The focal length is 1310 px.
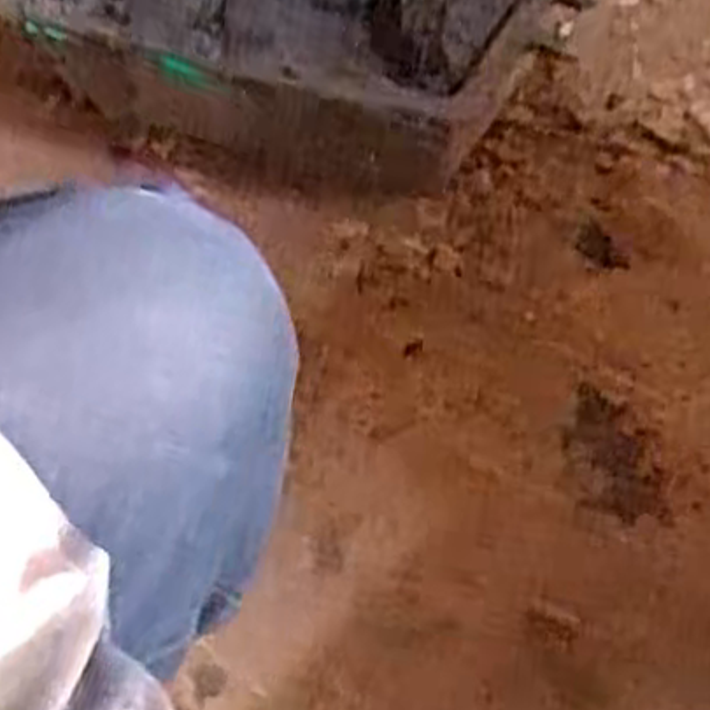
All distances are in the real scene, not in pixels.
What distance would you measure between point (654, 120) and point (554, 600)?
0.400 metres

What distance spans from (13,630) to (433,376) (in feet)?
1.813

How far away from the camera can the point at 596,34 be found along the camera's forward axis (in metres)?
0.975

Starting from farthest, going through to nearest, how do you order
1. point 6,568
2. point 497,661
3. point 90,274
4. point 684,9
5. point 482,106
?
point 684,9 → point 482,106 → point 497,661 → point 90,274 → point 6,568

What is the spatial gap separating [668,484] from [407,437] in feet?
0.544

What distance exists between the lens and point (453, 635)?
0.740 m

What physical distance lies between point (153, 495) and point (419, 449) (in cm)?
42.9

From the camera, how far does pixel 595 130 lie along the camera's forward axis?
97.4cm

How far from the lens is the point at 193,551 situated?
17.24 inches

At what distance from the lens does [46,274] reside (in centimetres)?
41.7

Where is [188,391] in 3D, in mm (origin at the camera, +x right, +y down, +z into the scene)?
(-53, 12, 416)

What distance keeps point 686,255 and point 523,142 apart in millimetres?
165

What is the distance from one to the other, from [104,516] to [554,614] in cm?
38.6

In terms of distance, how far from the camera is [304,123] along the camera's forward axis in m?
0.930

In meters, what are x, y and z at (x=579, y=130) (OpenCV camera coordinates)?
(0.165, -0.165, 0.979)

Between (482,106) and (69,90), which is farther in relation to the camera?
(69,90)

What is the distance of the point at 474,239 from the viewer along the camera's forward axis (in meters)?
0.929

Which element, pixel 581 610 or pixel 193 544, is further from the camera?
pixel 581 610

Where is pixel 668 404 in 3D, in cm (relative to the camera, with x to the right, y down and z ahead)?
(19.7, 3.1, 82.5)

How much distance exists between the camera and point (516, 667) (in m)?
0.722

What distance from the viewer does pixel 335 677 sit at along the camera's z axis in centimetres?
72.4

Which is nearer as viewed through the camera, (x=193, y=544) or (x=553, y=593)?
(x=193, y=544)

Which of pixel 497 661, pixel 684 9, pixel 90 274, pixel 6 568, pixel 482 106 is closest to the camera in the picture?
pixel 6 568
